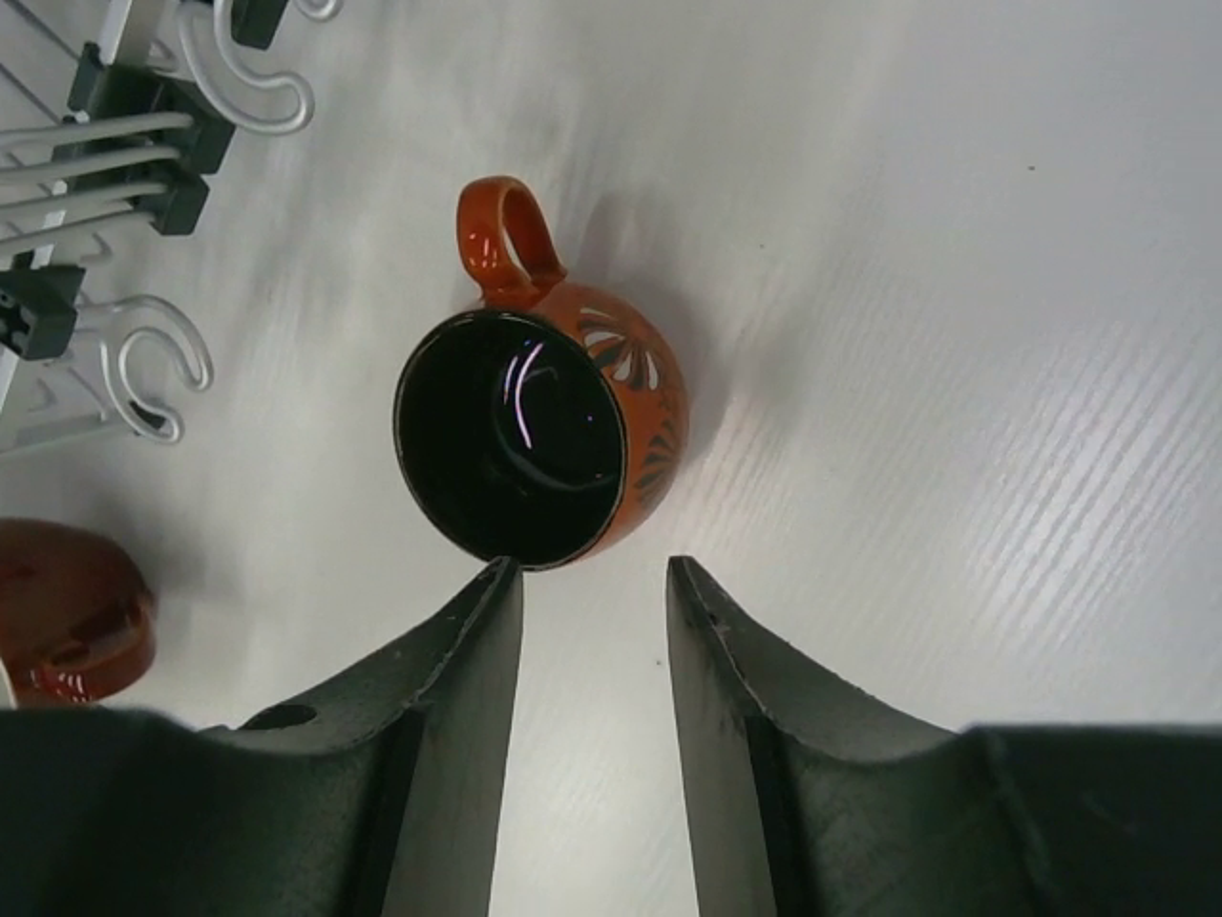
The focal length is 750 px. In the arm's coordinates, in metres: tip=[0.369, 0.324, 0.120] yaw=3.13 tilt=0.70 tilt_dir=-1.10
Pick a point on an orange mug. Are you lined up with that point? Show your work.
Orange mug: pixel (541, 402)
Going straight down, the gripper lands at: (687, 473)
Error right in the picture ≈ -0.051 m
Error up in the picture ≈ 0.014 m
Picture right, in the arm's axes = (cos(yaw), sin(yaw)) = (cos(3.13), sin(3.13)) = (-1.000, 0.012)
Picture up, in the arm's axes = (-sin(yaw), cos(yaw)) = (-0.012, -1.000)
Move = error right * picture right + error up * picture up = -0.051 * (-1.000, 0.012) + 0.014 * (-0.012, -1.000) = (0.051, -0.015) m
Goal = tip + move = (0.369, 0.324) + (0.051, -0.015) = (0.420, 0.309) m
Distance to move = sqrt(0.051^2 + (-0.015)^2) = 0.053 m
Lined up (within 0.02 m)? 0.053 >= 0.02, so no
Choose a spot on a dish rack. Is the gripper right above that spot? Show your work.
Dish rack: pixel (134, 144)
Going straight down, the gripper lands at: (687, 473)
Error right in the picture ≈ -0.155 m
Error up in the picture ≈ 0.089 m
Picture right, in the arm's axes = (cos(yaw), sin(yaw)) = (cos(3.13), sin(3.13)) = (-1.000, 0.012)
Picture up, in the arm's axes = (-sin(yaw), cos(yaw)) = (-0.012, -1.000)
Move = error right * picture right + error up * picture up = -0.155 * (-1.000, 0.012) + 0.089 * (-0.012, -1.000) = (0.154, -0.091) m
Goal = tip + move = (0.369, 0.324) + (0.154, -0.091) = (0.523, 0.233) m
Distance to move = sqrt(0.154^2 + (-0.091)^2) = 0.179 m
Lined up (within 0.02 m)? 0.179 >= 0.02, so no
